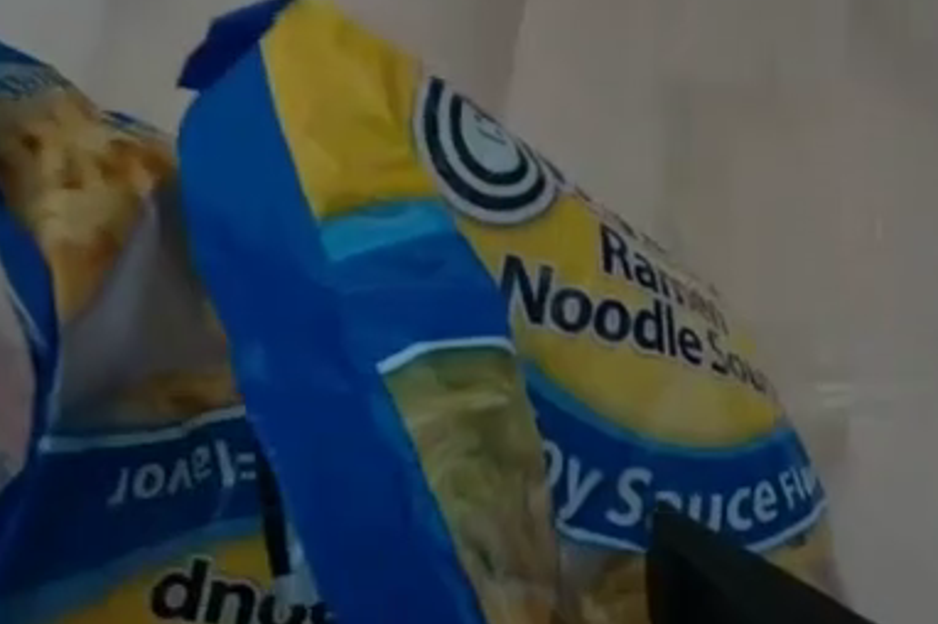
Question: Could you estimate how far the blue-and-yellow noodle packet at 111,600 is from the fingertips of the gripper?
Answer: 6.2 centimetres.

